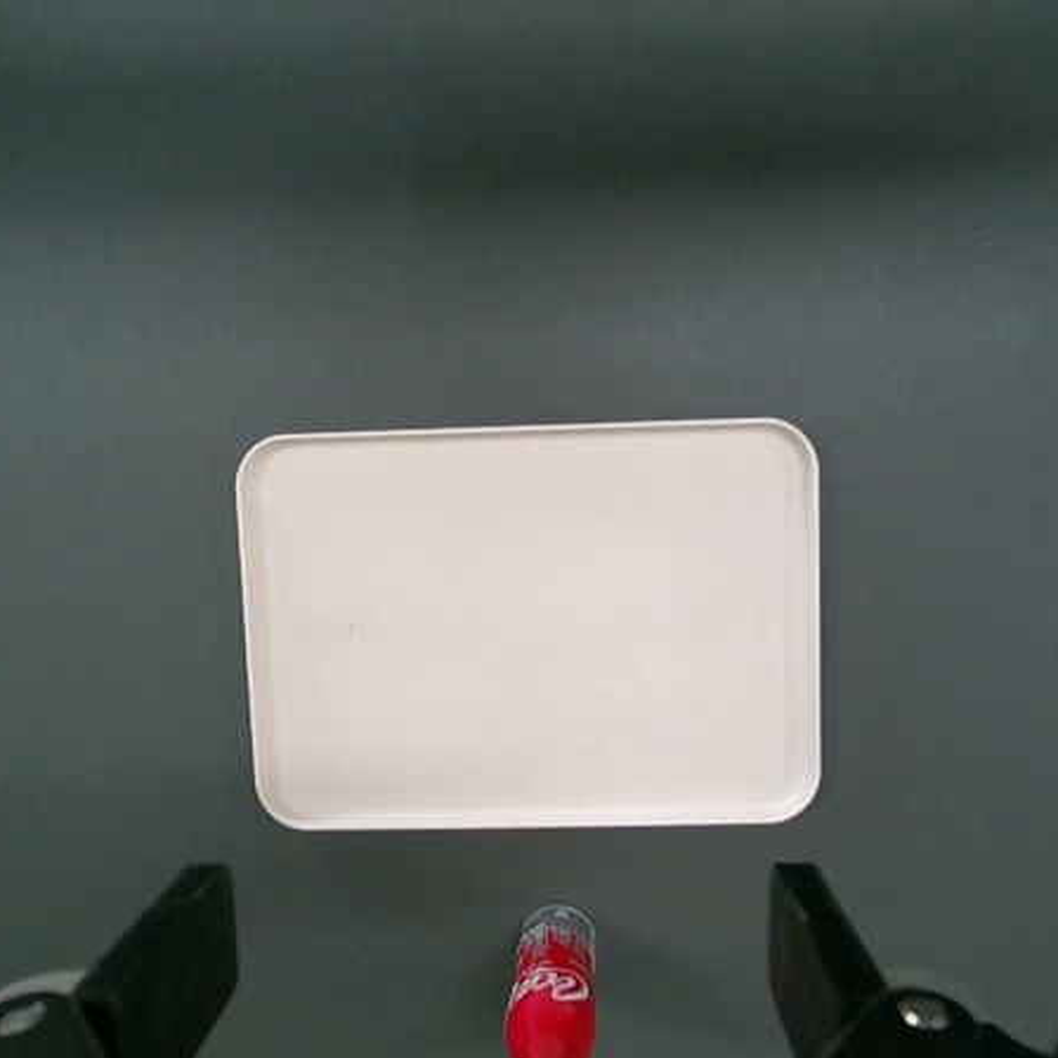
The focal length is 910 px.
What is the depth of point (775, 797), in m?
0.612
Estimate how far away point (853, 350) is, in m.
0.583
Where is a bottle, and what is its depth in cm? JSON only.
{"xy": [551, 1004], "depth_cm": 51.2}
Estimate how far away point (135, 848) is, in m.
0.630
